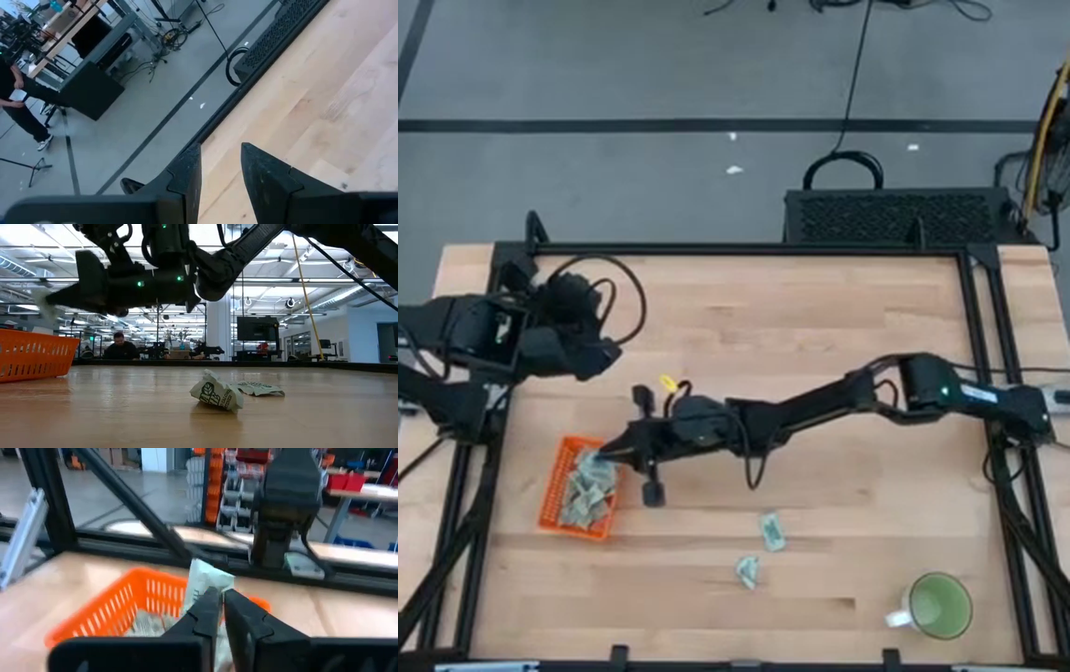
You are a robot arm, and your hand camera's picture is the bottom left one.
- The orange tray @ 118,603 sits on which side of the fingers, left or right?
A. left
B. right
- A
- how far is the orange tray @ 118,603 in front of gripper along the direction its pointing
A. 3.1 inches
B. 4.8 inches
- A
